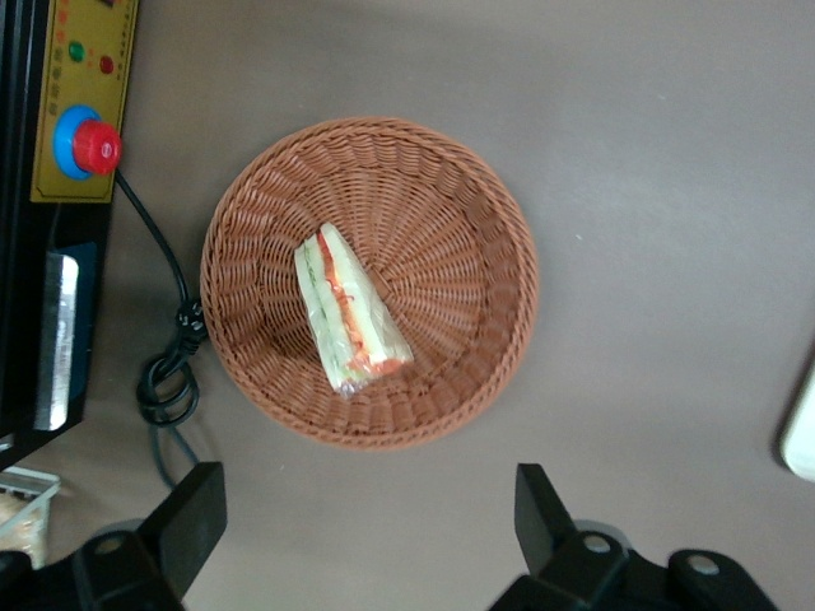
After a quarter turn counterclockwise, is the red stop button seen at column 98, row 148 above or below the sandwich?
Answer:
Below
Sweeping upward from the bottom border of the picture, would the red stop button seen at column 98, row 148 be reached before the sandwich?
Answer:
No
Sliding the camera sideways to centre the red stop button seen at column 98, row 148, which way should it move, left or right?
Answer:
Left
